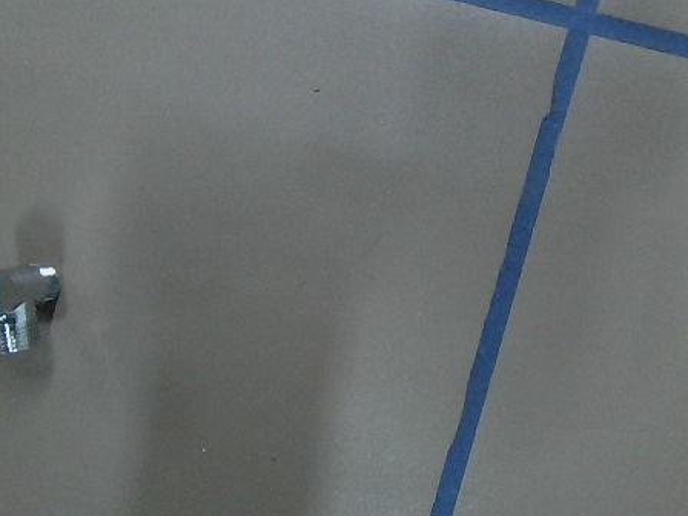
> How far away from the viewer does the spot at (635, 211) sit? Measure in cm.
32.3
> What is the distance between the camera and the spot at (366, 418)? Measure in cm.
33.7
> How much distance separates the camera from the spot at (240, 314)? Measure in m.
0.341
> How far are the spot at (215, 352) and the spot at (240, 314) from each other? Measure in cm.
2.2
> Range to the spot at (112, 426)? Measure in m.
0.348
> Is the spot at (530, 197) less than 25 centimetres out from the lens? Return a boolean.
False
